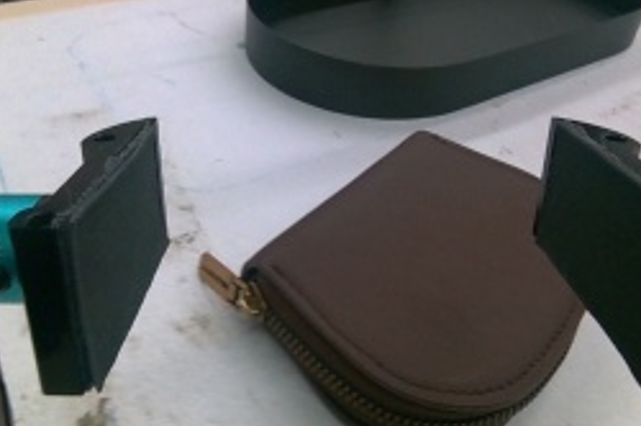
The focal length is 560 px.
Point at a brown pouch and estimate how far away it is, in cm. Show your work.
Position in the image: (406, 291)
Endpoints: (335, 196), (540, 389)
Size in the image = √((540 − 335)² + (389 − 196)²) = 282 px
Physical size ≈ 8.3 cm
Depth = focal length × physical size / size in the image = 560 × 8.3 / 282 = 16.5 cm
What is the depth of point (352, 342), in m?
0.147
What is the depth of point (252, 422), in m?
0.156
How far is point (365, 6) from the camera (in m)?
0.395
